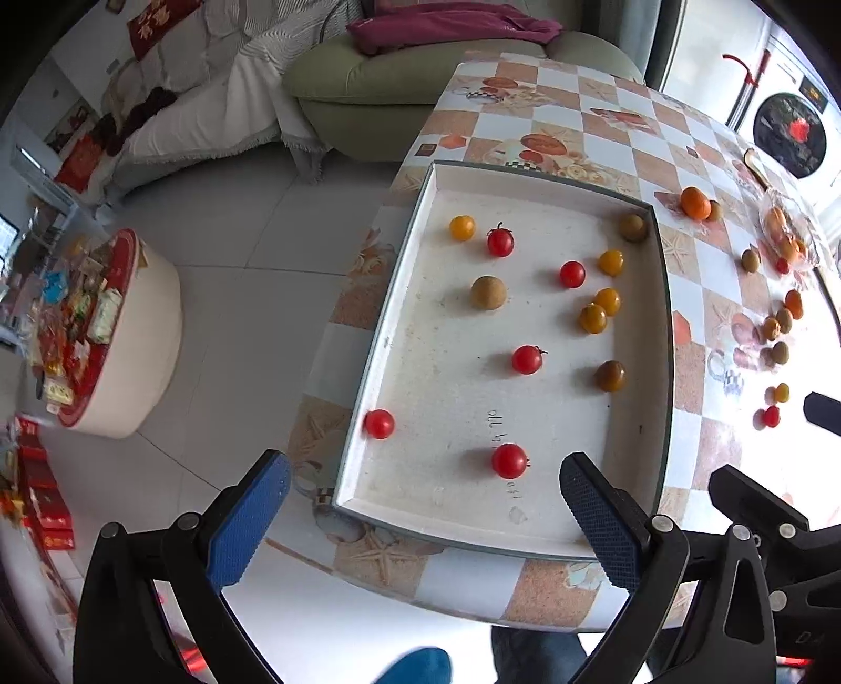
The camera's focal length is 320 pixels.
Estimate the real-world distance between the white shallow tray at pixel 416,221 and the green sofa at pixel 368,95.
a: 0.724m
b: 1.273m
a
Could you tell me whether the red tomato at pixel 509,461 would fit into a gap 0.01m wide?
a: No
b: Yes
a
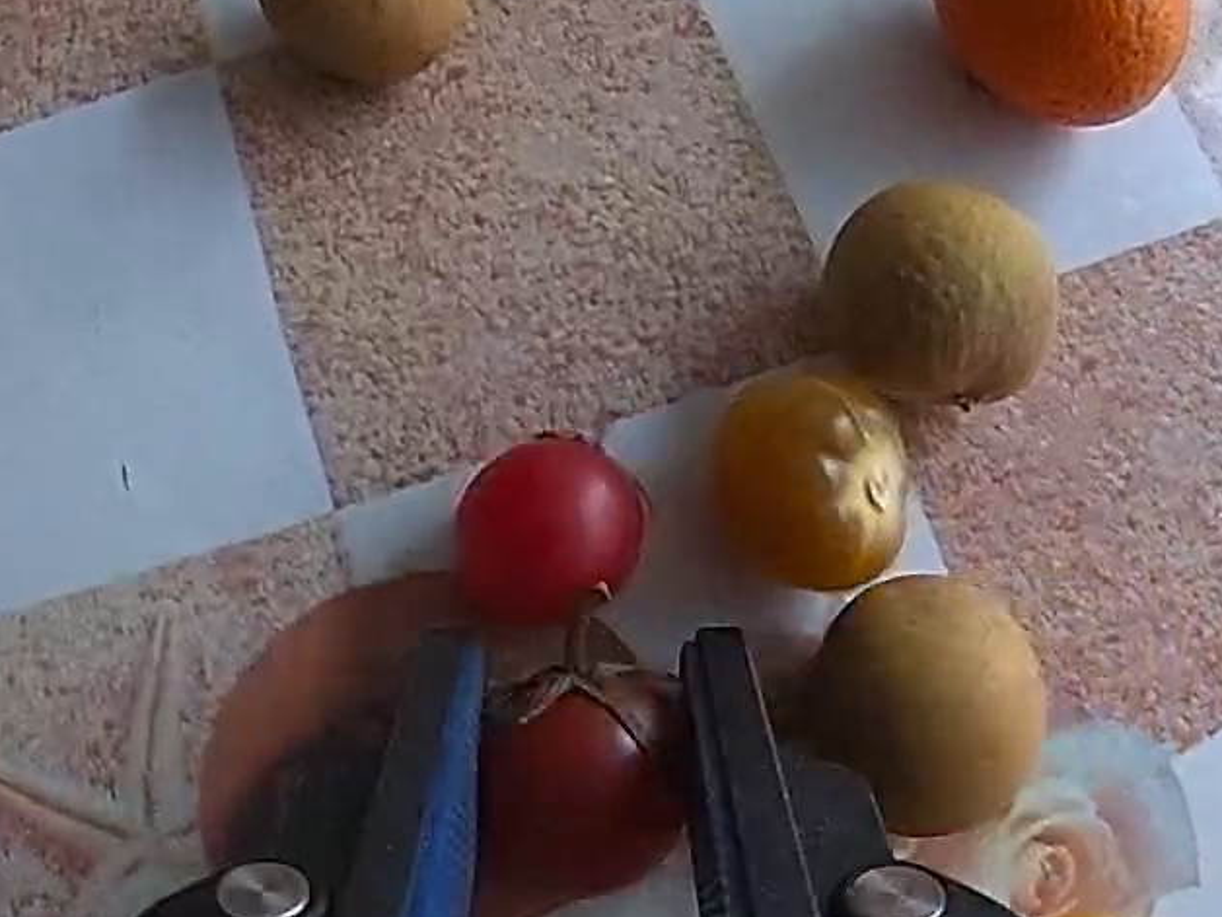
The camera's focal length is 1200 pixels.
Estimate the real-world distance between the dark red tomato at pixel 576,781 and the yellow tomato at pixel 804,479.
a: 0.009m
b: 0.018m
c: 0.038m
c
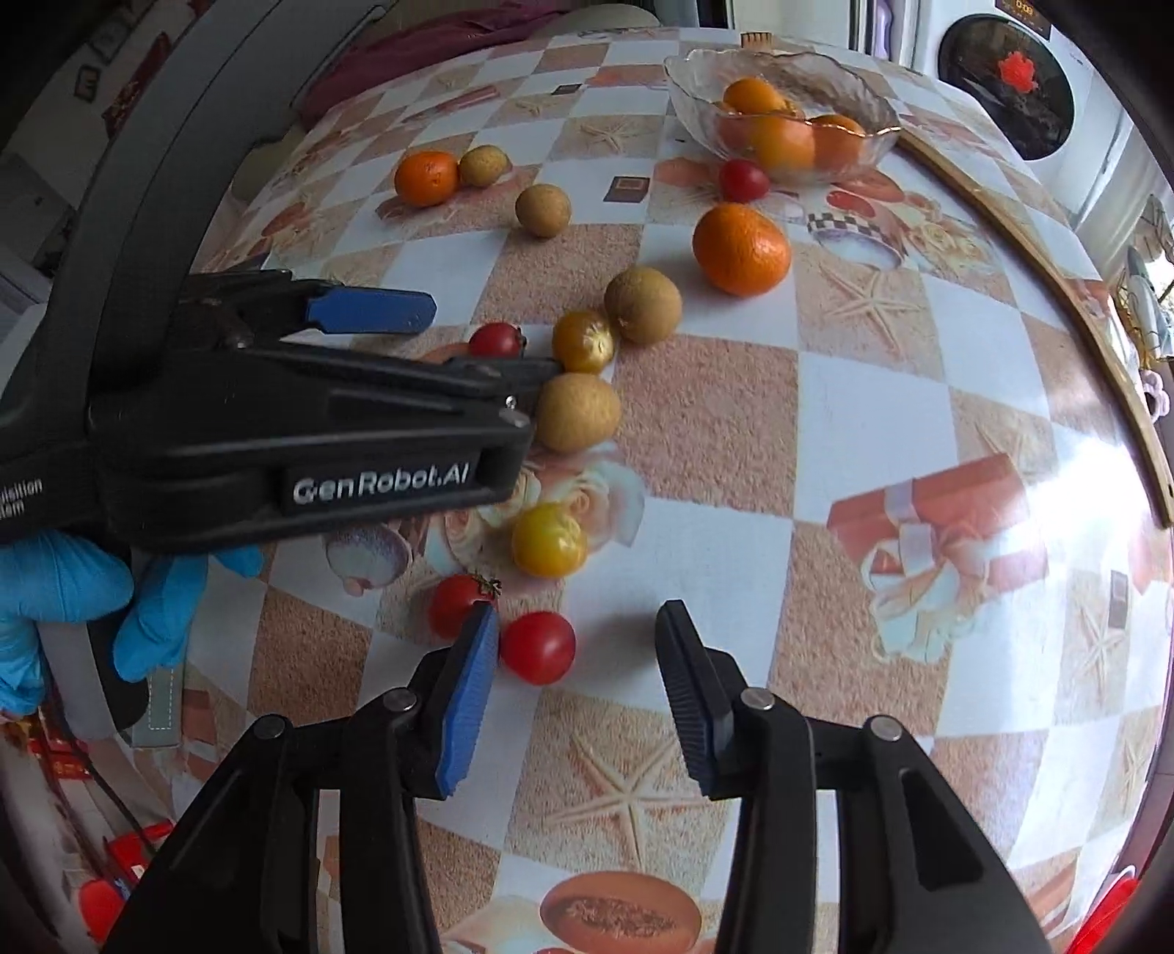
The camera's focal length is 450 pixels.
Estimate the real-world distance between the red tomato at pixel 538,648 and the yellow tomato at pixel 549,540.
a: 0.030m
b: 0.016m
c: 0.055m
a
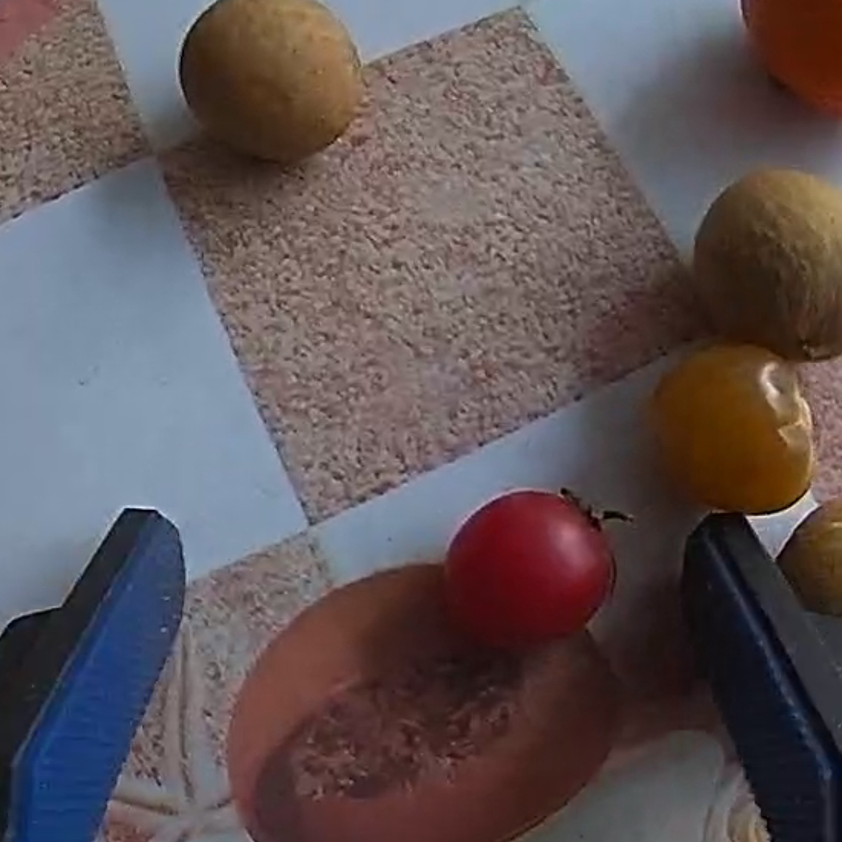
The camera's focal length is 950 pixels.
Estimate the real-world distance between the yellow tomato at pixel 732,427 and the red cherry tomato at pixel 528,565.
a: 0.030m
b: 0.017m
a
